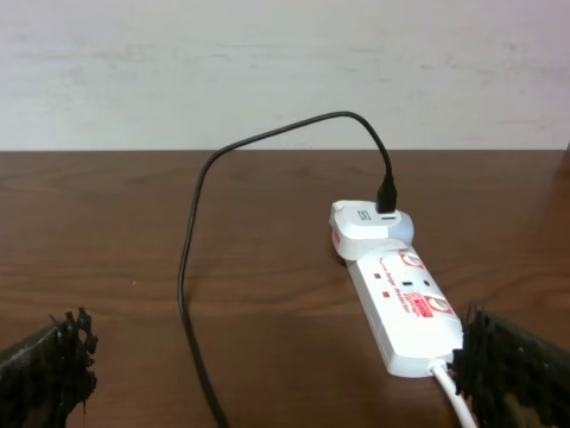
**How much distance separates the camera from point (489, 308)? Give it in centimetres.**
I'd say 34.3 centimetres.

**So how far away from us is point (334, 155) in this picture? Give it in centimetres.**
That's 61.2 centimetres.

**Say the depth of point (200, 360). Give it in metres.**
0.280 metres or so.

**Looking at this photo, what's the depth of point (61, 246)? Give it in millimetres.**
Roughly 385 millimetres from the viewpoint.

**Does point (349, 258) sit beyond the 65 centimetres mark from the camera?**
no

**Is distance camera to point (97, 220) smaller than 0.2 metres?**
no

